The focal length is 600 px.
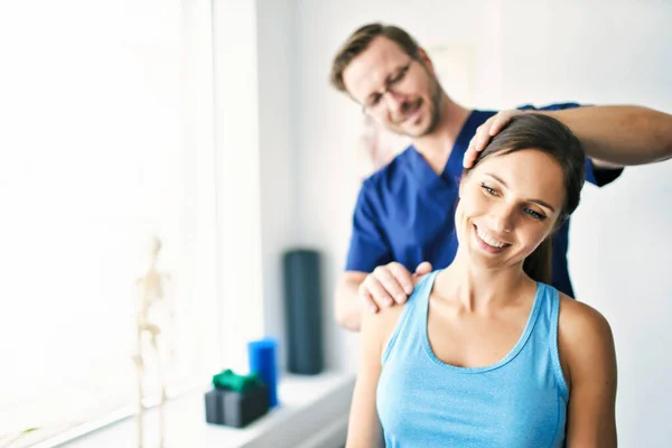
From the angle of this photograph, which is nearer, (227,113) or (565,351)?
(565,351)

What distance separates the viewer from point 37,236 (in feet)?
5.34

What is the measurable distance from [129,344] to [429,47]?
4.54ft

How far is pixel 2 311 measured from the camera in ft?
5.08

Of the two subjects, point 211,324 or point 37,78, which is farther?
point 211,324

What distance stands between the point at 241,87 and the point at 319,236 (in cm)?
64

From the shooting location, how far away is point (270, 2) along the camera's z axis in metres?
2.18

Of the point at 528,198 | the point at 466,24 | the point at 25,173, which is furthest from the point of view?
the point at 466,24

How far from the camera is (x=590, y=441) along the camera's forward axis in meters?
1.03

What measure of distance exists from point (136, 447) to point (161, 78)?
3.76 ft

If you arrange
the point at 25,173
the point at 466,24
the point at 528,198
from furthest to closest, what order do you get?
1. the point at 466,24
2. the point at 25,173
3. the point at 528,198

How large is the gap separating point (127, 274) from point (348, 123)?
0.96 m

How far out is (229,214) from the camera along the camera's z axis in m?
2.18

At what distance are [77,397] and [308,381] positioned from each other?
810 millimetres

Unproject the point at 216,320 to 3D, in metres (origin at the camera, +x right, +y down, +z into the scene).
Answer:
(-0.43, 0.35, 2.18)

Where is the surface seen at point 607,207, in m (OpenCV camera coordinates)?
(0.80, -0.05, 1.77)

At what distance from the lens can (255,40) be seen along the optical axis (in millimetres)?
2090

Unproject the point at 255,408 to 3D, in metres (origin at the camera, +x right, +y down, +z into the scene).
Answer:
(-0.24, 0.55, 1.80)

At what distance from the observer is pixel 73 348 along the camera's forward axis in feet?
5.69

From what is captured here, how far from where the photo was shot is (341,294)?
1.59 m

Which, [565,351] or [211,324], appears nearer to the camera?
[565,351]

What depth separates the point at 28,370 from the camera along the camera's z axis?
1.61 meters

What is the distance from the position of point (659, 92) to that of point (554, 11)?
38cm
